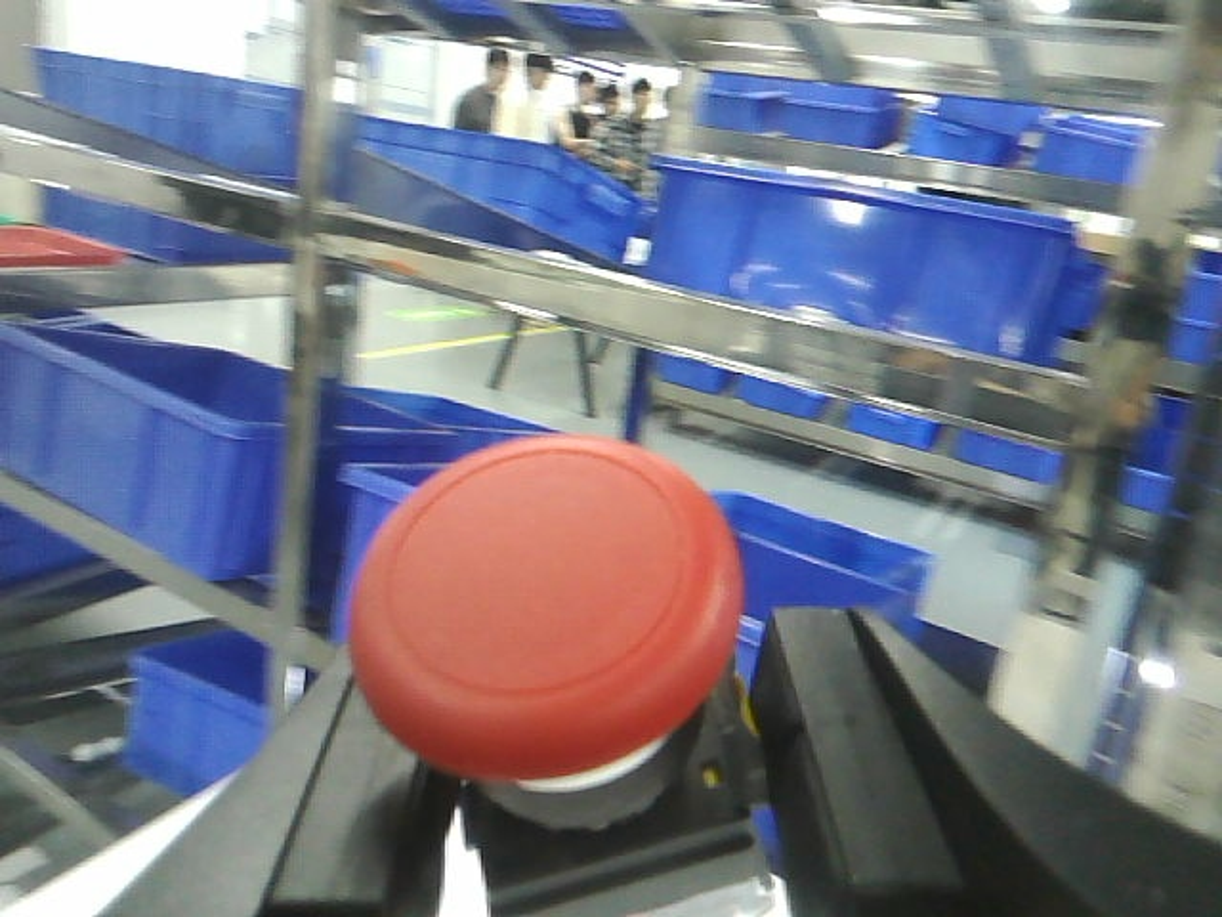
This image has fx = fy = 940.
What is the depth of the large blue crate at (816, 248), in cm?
101.4
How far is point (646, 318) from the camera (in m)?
0.70
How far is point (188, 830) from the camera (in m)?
0.08
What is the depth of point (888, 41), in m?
1.13
